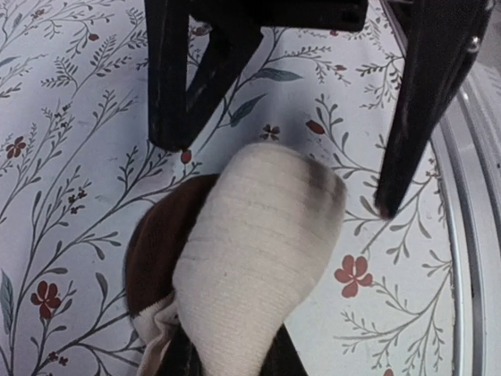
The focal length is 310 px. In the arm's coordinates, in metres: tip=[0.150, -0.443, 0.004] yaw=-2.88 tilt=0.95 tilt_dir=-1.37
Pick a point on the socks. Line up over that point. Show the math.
Socks: pixel (256, 246)
Going straight down, the gripper lands at: (231, 324)
Error right in the picture ≈ 0.004 m
Error up in the picture ≈ 0.020 m
Picture right, in the arm's axes = (cos(yaw), sin(yaw)) = (cos(-2.88), sin(-2.88)) = (-0.966, -0.259)
Picture up, in the arm's axes = (-sin(yaw), cos(yaw)) = (0.259, -0.966)
Move = error right * picture right + error up * picture up = 0.004 * (-0.966, -0.259) + 0.020 * (0.259, -0.966) = (0.001, -0.020) m
New position = tip + move = (0.150, -0.443) + (0.001, -0.020) = (0.151, -0.463) m
Length of the move = sqrt(0.001^2 + (-0.020)^2) = 0.02002 m
Lined up already (within 0.02 m)? 0.02002 >= 0.02, so no
